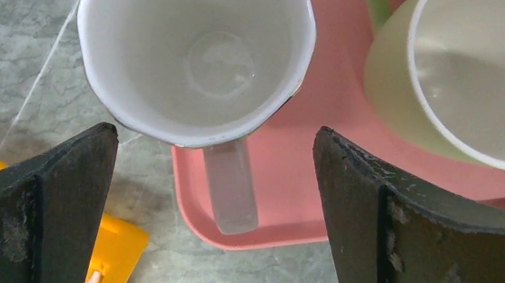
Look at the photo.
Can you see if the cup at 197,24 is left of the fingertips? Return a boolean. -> true
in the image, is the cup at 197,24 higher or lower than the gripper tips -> higher
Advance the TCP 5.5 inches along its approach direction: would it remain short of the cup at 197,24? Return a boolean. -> false
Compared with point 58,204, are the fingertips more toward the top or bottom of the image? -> top
